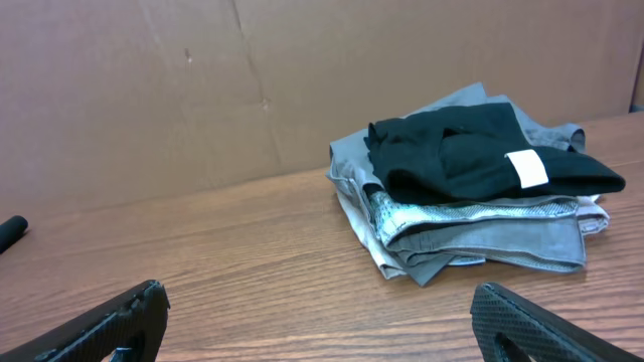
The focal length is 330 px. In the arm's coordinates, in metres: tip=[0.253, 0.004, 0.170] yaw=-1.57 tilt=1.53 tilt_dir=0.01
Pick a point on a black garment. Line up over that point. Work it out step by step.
Black garment: pixel (439, 149)
Going straight down, the gripper lands: below the picture
Gap right in the picture: about 0.112 m
Gap up in the picture: about 0.253 m
Picture right, in the arm's axes = (cos(yaw), sin(yaw)) = (cos(-1.57), sin(-1.57)) = (0.001, -1.000)
Picture up, in the arm's axes = (-sin(yaw), cos(yaw)) = (1.000, 0.001)
Move = gap right * picture right + gap up * picture up = 0.112 * (0.001, -1.000) + 0.253 * (1.000, 0.001) = (0.253, -0.112) m
Goal = tip + move = (0.253, 0.004) + (0.253, -0.112) = (0.506, -0.108) m
Length of the move = sqrt(0.253^2 + (-0.112)^2) = 0.277 m
Lined up already (within 0.02 m)? 0.277 >= 0.02, so no
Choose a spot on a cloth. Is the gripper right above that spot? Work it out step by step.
Cloth: pixel (349, 174)
Going straight down, the gripper lands: below the picture
Gap right in the picture: about 0.014 m
Gap up in the picture: about 0.273 m
Picture right, in the arm's axes = (cos(yaw), sin(yaw)) = (cos(-1.57), sin(-1.57)) = (0.001, -1.000)
Picture up, in the arm's axes = (-sin(yaw), cos(yaw)) = (1.000, 0.001)
Move = gap right * picture right + gap up * picture up = 0.014 * (0.001, -1.000) + 0.273 * (1.000, 0.001) = (0.273, -0.014) m
Goal = tip + move = (0.253, 0.004) + (0.273, -0.014) = (0.526, -0.010) m
Length of the move = sqrt(0.273^2 + (-0.014)^2) = 0.273 m
Lined up (within 0.02 m)? 0.273 >= 0.02, so no
